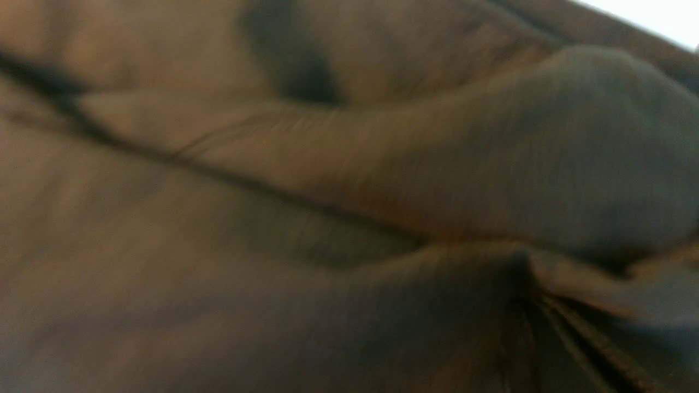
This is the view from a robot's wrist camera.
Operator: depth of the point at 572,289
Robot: 10.9 centimetres
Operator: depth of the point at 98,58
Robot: 16.9 centimetres
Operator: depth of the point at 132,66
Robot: 16.6 centimetres
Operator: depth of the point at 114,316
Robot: 14.1 centimetres
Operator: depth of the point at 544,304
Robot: 11.3 centimetres
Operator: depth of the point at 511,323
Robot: 11.3 centimetres
